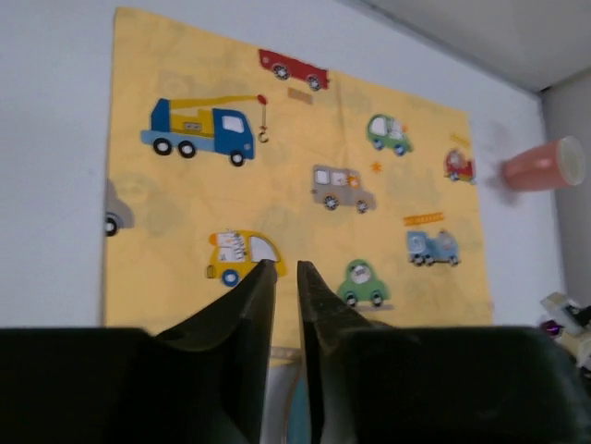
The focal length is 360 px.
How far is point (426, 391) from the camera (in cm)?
3.0
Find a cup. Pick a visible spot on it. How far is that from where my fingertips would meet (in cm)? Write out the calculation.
Where the fingertips would meet: pixel (283, 266), depth ≈ 14.9 cm
Cup: pixel (552, 166), depth ≈ 59.4 cm
Ahead = object depth − fingertip depth = 59.4 − 14.9 = 44.5 cm
Right of the fingertips ≈ 42.9 cm
Down from the fingertips ≈ -11.8 cm
Straight-line distance = √(ahead² + right² + down²) = √(44.5² + 42.9² + (-11.8)²) = 62.9 cm
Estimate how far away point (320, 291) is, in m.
0.106
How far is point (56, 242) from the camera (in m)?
0.296
